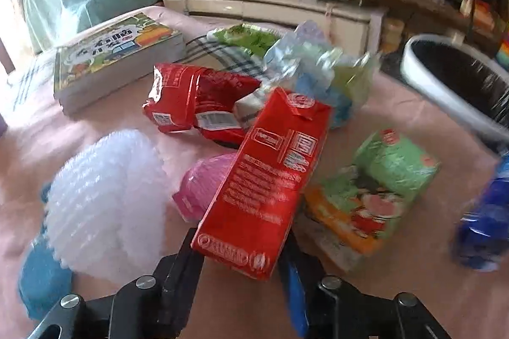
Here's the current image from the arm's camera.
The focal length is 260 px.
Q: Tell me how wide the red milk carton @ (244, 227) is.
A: 0.030 m.
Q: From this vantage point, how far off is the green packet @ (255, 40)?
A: 0.241 m.
